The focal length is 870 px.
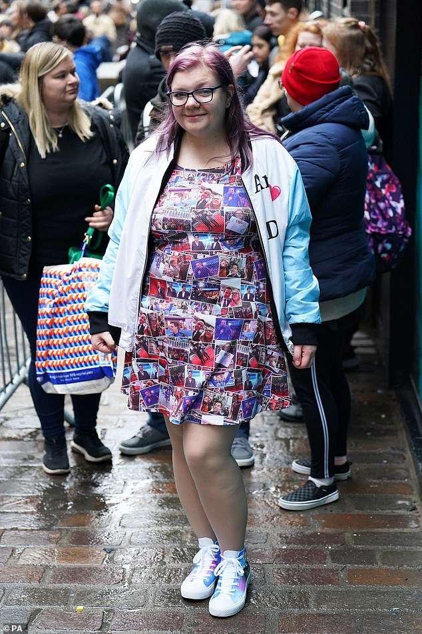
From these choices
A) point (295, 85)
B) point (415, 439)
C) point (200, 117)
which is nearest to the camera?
point (200, 117)

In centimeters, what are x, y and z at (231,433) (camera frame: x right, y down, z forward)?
(7, 43, 321)

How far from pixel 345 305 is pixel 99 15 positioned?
1713cm

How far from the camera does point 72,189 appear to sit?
4.27 metres

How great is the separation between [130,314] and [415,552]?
5.40ft

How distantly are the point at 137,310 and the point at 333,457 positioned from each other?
5.06 feet

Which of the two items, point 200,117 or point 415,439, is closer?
point 200,117

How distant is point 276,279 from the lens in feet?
10.2

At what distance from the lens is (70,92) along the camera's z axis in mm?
4184

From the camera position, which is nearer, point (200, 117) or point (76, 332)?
point (200, 117)

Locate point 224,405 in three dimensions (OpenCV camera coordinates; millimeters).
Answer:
(49, 317, 3123)

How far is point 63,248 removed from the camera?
4379 mm

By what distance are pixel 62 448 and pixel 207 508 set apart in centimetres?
159

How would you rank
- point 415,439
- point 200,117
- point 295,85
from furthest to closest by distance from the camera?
1. point 415,439
2. point 295,85
3. point 200,117

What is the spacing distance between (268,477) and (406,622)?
1403 millimetres

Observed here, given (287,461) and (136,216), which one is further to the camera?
(287,461)

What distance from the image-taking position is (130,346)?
3.23 metres

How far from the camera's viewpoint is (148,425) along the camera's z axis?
4.95 metres

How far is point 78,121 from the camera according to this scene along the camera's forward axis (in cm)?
431

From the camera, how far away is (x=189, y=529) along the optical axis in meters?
4.00

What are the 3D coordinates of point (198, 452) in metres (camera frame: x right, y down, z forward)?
(-0.05, 0.49, 3.14)

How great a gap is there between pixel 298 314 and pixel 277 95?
2725mm

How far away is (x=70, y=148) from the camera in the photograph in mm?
4293
